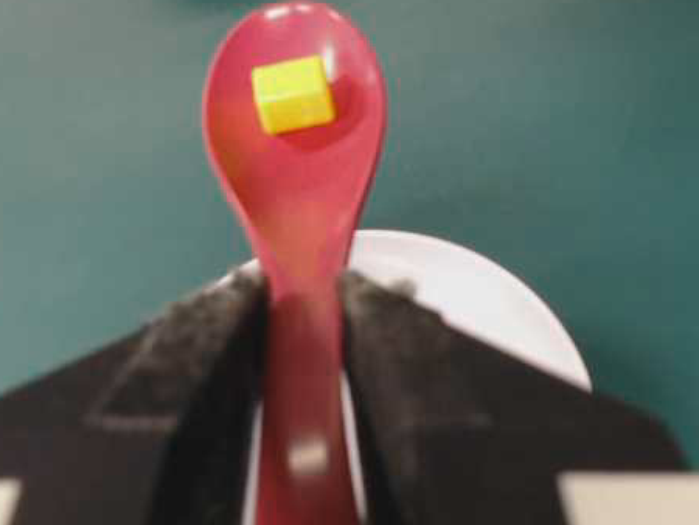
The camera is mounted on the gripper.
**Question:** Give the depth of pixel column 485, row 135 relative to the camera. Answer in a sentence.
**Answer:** The camera is 462 millimeters from pixel column 485, row 135.

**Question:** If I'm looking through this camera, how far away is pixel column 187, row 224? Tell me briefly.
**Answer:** Roughly 463 millimeters.

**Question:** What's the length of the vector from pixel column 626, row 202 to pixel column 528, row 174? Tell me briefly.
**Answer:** Roughly 44 millimeters.

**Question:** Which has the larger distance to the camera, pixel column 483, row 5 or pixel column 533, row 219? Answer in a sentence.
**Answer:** Pixel column 483, row 5 is deeper.

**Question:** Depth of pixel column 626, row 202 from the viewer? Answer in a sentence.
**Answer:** It's about 429 millimeters away.

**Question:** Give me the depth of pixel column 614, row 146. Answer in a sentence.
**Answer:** I'd say 446 millimeters.

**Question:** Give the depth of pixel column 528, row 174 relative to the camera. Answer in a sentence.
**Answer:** That's 446 millimeters.

